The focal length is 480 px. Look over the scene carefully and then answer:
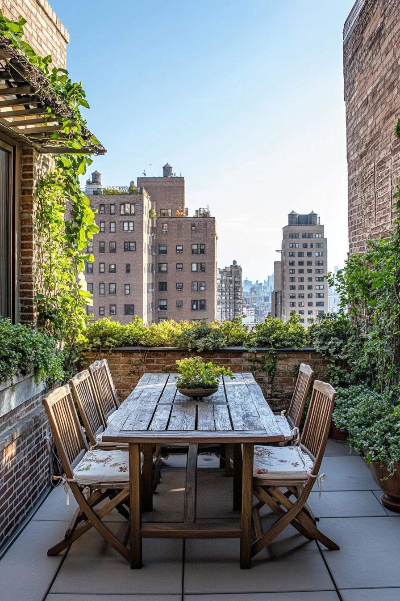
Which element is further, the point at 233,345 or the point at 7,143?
the point at 233,345

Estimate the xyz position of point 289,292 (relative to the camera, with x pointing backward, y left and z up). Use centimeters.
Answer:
(-1414, -267, 23)

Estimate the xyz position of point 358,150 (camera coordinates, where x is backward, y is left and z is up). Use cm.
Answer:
(-471, -157, 148)

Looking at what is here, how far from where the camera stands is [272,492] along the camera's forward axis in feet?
8.90

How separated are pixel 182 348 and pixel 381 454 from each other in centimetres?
247

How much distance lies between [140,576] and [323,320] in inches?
132

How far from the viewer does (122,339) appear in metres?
5.16

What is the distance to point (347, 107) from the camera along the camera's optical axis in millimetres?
5098

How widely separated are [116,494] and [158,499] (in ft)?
2.09

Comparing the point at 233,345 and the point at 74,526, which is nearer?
the point at 74,526

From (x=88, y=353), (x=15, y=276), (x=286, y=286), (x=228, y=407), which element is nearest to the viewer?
(x=228, y=407)

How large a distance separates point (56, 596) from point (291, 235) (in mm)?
12113

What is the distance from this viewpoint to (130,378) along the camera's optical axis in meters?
5.12

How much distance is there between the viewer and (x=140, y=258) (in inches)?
1297

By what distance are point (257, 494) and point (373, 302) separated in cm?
174

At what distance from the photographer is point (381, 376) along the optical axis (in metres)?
3.90

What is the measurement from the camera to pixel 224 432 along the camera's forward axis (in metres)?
2.58

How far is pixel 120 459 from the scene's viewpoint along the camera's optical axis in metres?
2.91

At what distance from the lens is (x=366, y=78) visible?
4477 millimetres

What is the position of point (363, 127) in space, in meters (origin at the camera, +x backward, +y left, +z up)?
(-4.58, -1.57, 1.66)

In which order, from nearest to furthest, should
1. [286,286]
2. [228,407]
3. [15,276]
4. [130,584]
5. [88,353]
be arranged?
1. [130,584]
2. [228,407]
3. [15,276]
4. [88,353]
5. [286,286]

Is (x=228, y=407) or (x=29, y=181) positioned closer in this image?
(x=228, y=407)

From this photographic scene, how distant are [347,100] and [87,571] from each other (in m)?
4.90
